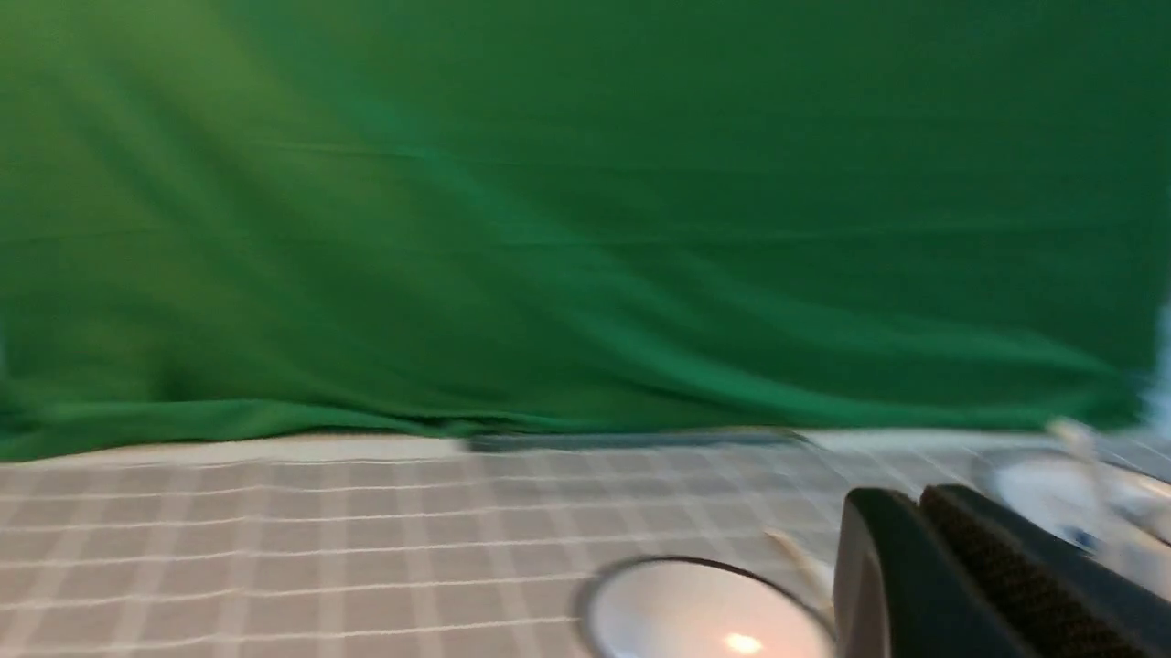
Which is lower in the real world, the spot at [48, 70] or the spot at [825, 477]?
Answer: spot at [825, 477]
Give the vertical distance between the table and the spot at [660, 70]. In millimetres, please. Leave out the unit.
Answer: 286
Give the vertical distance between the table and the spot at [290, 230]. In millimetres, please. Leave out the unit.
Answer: 153
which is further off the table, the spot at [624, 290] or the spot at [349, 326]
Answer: spot at [624, 290]
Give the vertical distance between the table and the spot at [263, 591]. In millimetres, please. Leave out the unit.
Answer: 0
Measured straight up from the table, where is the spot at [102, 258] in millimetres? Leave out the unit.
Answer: 127
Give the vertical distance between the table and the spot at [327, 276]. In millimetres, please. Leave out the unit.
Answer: 120
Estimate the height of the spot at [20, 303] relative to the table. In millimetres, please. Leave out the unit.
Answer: 93
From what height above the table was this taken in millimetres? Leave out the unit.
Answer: 273
